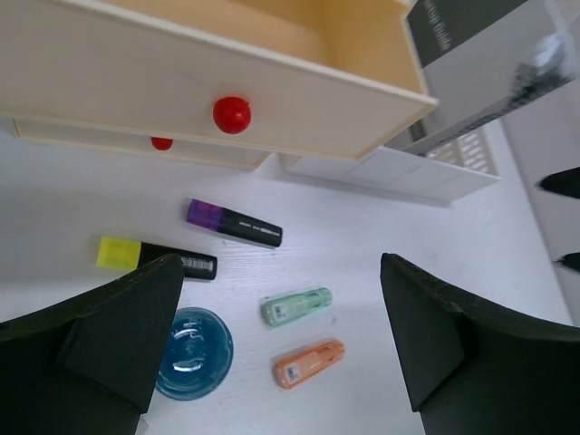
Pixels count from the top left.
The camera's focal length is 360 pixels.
Compare the depth of the point at <137, 250> and the point at <539, 292>. Which is farther?
=> the point at <539, 292>
Depth comparison between the point at <126, 246> and the point at <430, 314>: which is farther?
=> the point at <126, 246>
I'm trying to tell which is farther from the camera, the point at <296, 417> or the point at <269, 38>.
=> the point at <296, 417>
how far away is the point at <430, 314> from the point at <269, 38>
=> 0.220 metres
